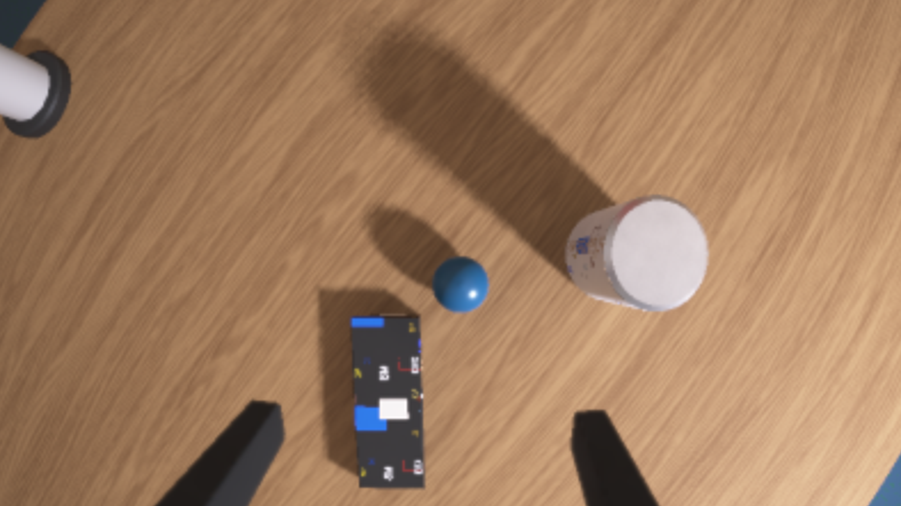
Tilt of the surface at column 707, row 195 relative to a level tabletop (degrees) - 0°
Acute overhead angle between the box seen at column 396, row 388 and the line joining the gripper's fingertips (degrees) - 89°
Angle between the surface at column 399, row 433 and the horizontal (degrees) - 0°
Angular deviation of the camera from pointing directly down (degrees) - 1°
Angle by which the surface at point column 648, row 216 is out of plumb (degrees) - 89°
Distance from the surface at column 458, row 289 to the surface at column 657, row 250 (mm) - 142 millimeters
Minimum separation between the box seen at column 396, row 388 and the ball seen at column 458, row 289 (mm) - 18 millimeters
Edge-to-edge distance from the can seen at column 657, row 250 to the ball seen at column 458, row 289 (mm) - 65 millimeters
